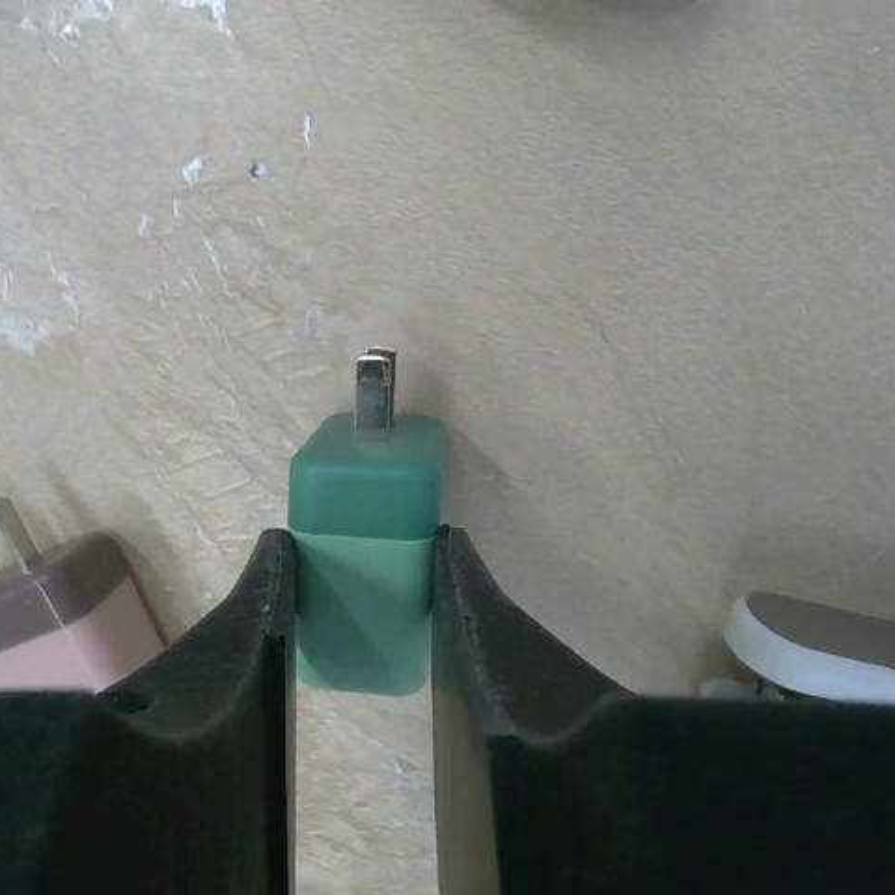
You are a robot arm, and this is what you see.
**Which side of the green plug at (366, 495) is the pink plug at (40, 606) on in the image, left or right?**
left

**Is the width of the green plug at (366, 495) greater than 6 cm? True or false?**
false

